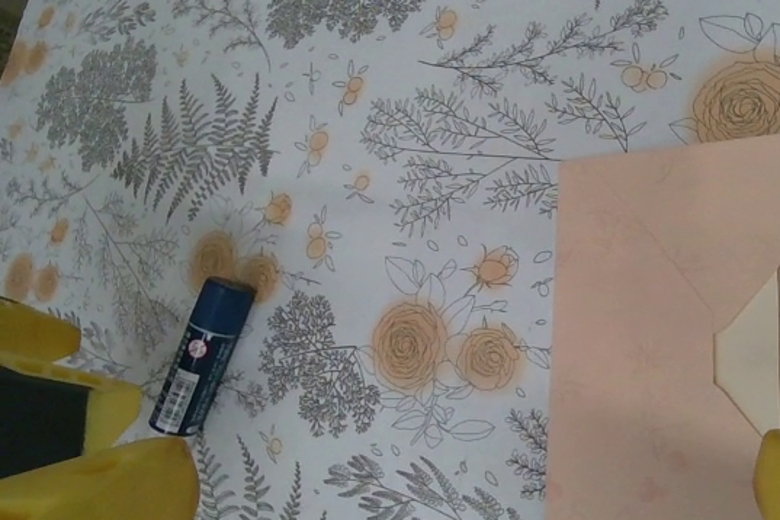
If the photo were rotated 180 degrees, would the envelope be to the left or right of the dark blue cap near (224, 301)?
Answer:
left
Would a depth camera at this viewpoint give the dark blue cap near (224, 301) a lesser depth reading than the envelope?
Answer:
no
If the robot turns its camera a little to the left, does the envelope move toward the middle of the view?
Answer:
no
